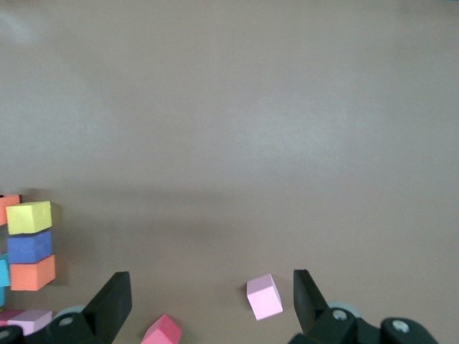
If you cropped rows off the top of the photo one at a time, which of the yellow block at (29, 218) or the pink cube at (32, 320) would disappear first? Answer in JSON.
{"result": "the yellow block"}
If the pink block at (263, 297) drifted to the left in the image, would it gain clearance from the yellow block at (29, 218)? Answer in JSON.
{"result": "no"}
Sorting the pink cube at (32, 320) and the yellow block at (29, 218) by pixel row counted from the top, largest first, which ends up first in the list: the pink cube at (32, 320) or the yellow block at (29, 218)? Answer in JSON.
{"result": "the pink cube"}
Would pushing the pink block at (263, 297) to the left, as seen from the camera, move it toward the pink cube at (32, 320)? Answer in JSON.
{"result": "yes"}
